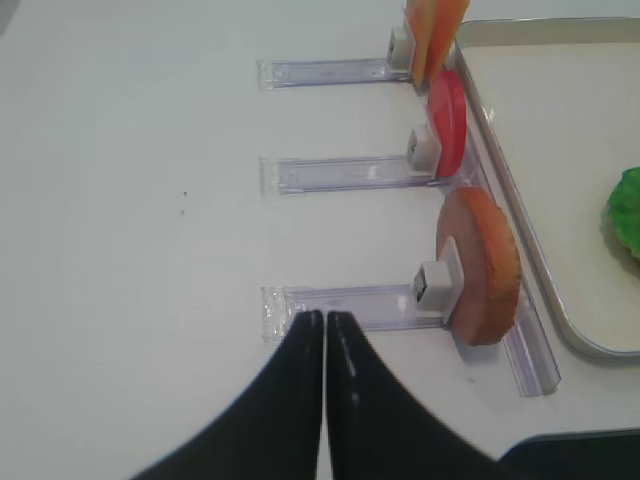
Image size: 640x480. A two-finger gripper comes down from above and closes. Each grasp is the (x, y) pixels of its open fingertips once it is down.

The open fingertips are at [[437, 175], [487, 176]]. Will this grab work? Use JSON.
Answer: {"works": false, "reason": "misses"}

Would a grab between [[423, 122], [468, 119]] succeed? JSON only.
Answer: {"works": true}

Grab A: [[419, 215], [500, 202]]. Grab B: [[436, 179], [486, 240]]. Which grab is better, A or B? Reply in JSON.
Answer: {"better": "A", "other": "finger_hits_object"}

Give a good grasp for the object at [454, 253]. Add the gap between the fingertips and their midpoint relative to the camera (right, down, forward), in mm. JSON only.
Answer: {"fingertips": [[429, 247], [525, 251]], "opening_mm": 57, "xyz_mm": [93, 19, 295]}

